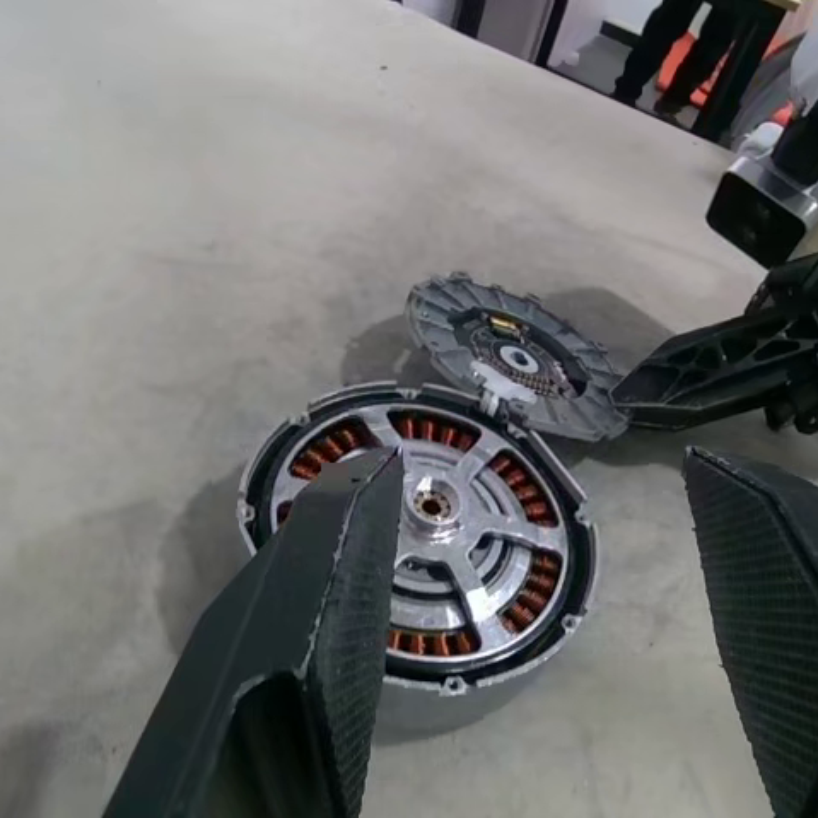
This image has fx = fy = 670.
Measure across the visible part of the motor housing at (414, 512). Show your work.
Actual size ≈ 8.3 cm
Edge pixels: (307, 409), (557, 650)
Size in pixels = √((557 − 307)² + (650 − 409)²) = 347 px
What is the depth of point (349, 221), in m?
0.258
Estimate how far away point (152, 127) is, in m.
0.266
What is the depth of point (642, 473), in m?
0.204
